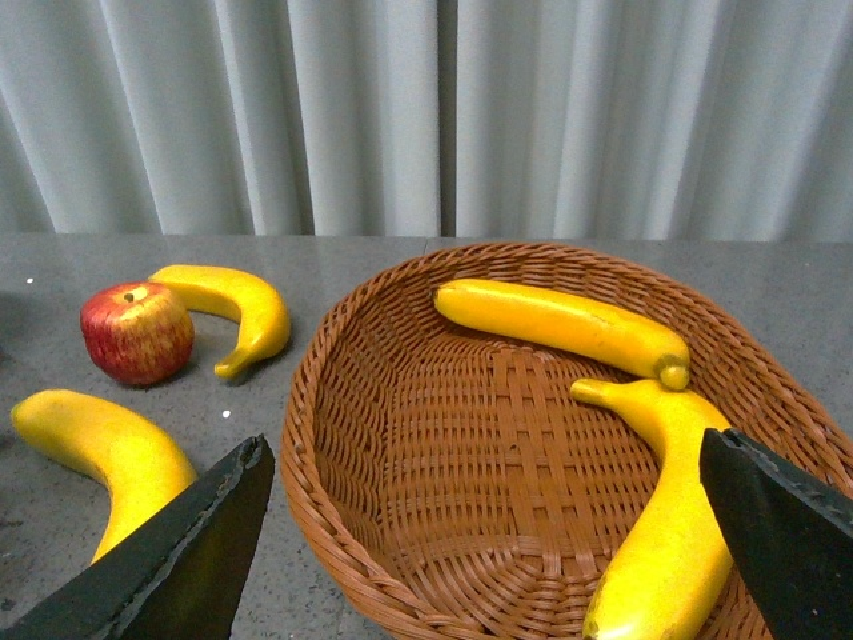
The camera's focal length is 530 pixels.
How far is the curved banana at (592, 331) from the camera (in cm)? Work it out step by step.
Real size ~ 17.5 cm
Edge pixels: (441, 286), (687, 360)
Size in pixels = sqrt((687 - 441)**2 + (360 - 286)**2) = 257 px
Depth = focal length * real size / size in pixels = 530 * 17.5 / 257 = 36.1 cm
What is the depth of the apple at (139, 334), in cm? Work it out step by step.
Real size ~ 7.4 cm
Edge pixels: (120, 284), (157, 382)
Size in pixels = sqrt((157 - 120)**2 + (382 - 284)**2) = 105 px
Depth = focal length * real size / size in pixels = 530 * 7.4 / 105 = 37.4 cm
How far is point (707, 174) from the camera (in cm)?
62.6
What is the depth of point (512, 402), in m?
0.348
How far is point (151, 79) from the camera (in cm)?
57.6
